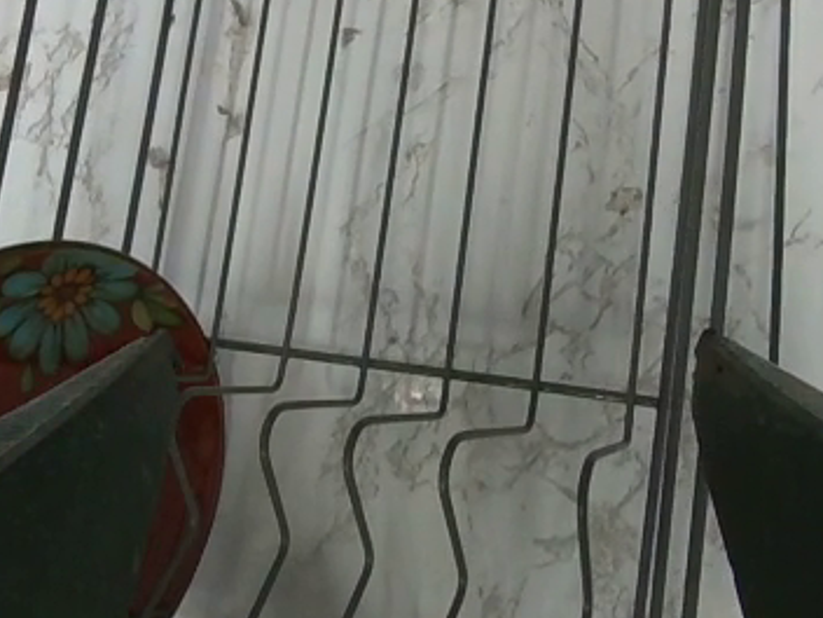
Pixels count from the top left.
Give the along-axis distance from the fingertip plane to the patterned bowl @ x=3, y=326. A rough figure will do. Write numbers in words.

Six centimetres.

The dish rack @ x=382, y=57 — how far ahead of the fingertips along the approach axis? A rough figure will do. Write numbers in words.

Twenty centimetres.

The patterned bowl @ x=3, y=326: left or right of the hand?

Left.

